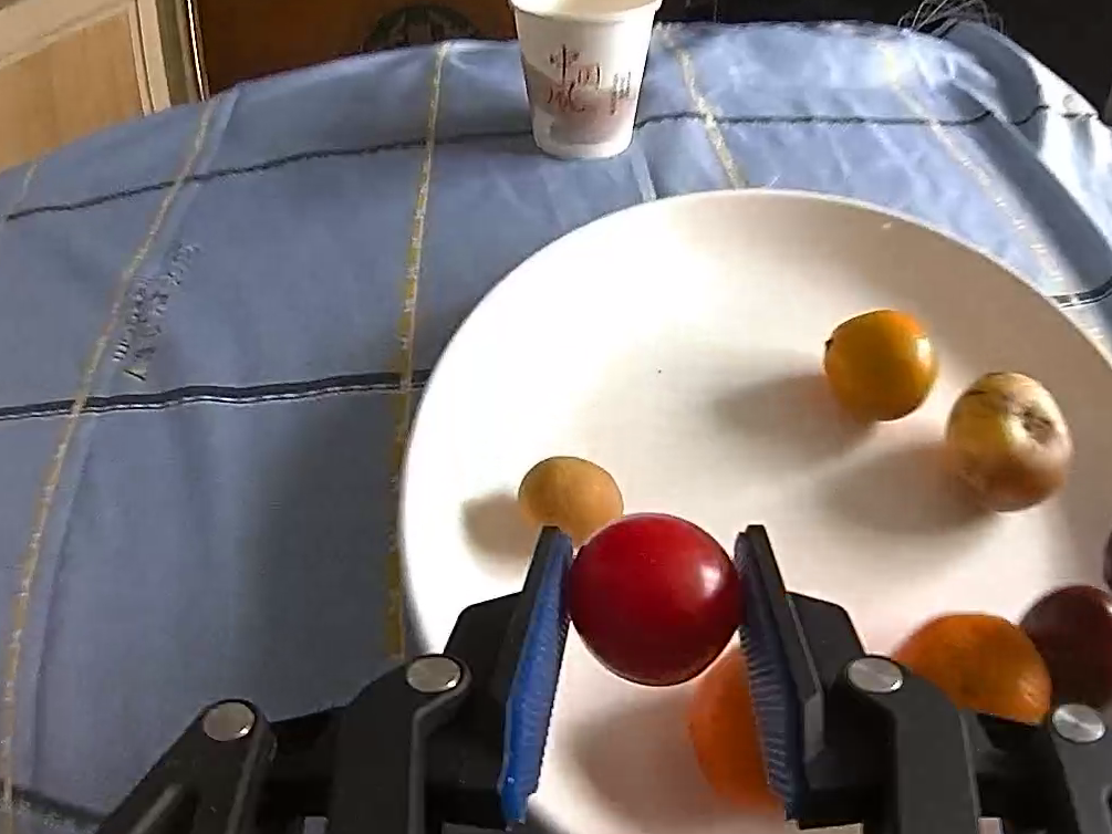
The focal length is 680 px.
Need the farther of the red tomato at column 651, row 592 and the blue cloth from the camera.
The blue cloth.

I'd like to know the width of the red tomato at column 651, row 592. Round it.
1 in.

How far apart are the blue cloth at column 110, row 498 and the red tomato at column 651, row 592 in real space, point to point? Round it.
9 in.

